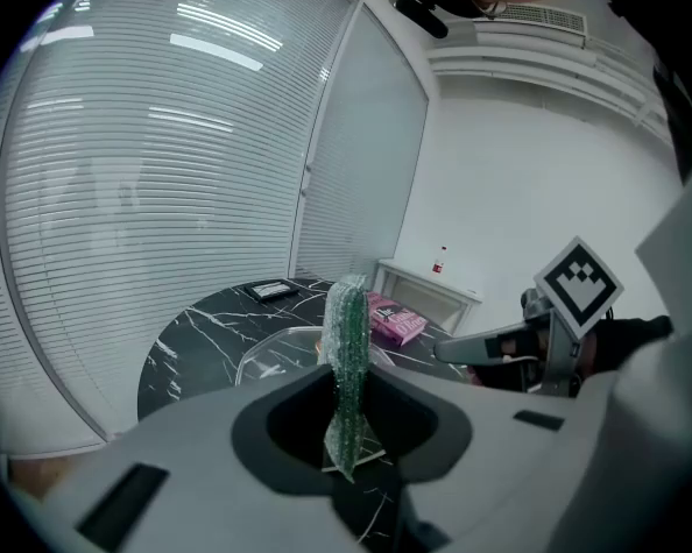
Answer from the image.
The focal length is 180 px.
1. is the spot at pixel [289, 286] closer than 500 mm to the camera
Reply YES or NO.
NO
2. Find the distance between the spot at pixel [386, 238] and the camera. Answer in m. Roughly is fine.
1.35 m
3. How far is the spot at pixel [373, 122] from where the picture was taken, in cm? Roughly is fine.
81 cm
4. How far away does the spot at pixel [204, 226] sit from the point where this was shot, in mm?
443 mm
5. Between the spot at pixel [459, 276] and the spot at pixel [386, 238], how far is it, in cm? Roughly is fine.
65 cm
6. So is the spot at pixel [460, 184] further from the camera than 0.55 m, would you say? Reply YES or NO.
YES
